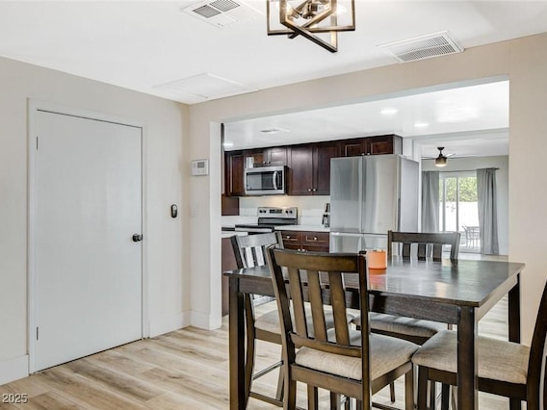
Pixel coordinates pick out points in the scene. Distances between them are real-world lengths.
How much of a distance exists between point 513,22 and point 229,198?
5.79 m

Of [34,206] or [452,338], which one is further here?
[34,206]

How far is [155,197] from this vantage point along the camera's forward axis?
13.0ft

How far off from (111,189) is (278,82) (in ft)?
5.36

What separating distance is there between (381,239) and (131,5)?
3.85 meters

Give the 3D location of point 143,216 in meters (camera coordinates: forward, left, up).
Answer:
(3.86, 1.15, -0.10)

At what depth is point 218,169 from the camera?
420 centimetres

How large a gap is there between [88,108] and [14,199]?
0.91 m

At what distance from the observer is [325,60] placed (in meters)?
2.96

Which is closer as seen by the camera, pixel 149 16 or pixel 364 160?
pixel 149 16

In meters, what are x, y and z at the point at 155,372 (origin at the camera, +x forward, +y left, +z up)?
(3.09, 0.84, -1.19)

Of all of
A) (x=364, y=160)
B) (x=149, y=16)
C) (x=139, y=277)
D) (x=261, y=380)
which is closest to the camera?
(x=149, y=16)

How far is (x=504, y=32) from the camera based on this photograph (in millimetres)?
2484

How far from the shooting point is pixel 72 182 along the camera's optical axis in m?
3.34

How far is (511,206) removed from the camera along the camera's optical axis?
2629 millimetres

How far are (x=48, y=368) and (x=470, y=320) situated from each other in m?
2.95

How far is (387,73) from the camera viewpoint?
3054 millimetres

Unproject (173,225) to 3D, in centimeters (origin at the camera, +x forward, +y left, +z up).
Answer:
(413, 94, -20)

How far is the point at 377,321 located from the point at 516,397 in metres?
0.83

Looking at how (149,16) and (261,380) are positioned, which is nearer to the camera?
(149,16)

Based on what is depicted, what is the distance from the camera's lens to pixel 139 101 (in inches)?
151

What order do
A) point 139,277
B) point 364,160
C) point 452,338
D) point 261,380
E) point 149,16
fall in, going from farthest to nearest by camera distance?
point 364,160
point 139,277
point 261,380
point 149,16
point 452,338

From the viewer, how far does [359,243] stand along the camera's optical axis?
5.31m
